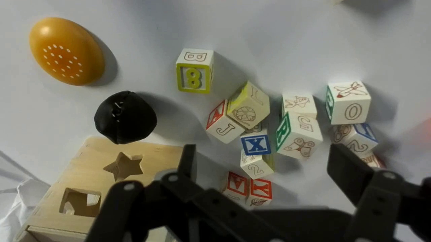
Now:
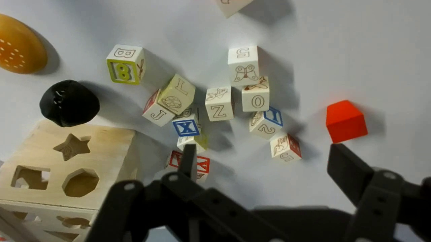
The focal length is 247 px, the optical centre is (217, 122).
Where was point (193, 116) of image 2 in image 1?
[265, 131]
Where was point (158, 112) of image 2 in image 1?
[226, 126]
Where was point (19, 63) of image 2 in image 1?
[76, 72]
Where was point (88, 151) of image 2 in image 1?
[140, 172]
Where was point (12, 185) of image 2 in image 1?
[60, 210]
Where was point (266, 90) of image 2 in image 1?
[367, 97]
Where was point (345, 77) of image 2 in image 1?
out of view
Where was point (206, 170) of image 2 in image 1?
[269, 196]
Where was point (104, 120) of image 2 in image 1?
[157, 137]
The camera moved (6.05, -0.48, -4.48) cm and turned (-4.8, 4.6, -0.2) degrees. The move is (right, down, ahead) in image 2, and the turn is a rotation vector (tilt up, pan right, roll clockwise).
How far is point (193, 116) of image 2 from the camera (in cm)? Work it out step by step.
Same point in image 1: (265, 131)
Lens distortion: small
With the camera's turn undone = (265, 131) rotated by (4.8, -4.6, 0.2) degrees = (245, 110)
Shift in x = 245 - 193 = 52 px
Pixels from centre = 245 - 217 = 28 px
Depth = (focal length * move right - pixels from centre * move ahead) / shift = (247 * 6.05 - 28 * (-4.48)) / 52 = (1494.35 - (-125.44)) / 52 = 1619.79 / 52 = 31.1 cm
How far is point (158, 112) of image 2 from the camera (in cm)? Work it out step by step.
Same point in image 1: (226, 126)
Lens distortion: small
With the camera's turn undone = (226, 126) rotated by (4.8, -4.6, 0.2) degrees = (206, 105)
Shift in x = 206 - 158 = 48 px
Pixels from centre = 206 - 217 = -11 px
Depth = (focal length * move right - pixels from centre * move ahead) / shift = (247 * 6.05 - (-11) * (-4.48)) / 48 = (1494.35 - 49.28) / 48 = 1445.07 / 48 = 30.1 cm
